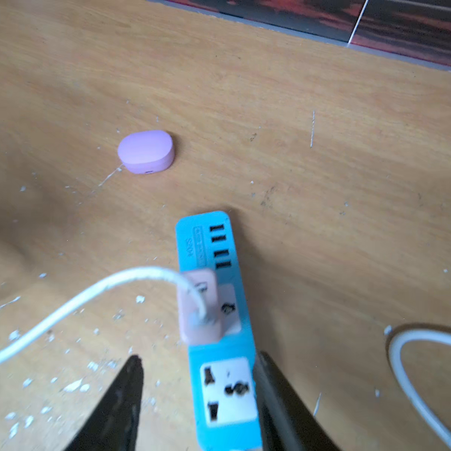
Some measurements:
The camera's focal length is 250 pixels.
distance from fingertips to the sky-blue plastic power strip at (201, 242) (centimeters): 12
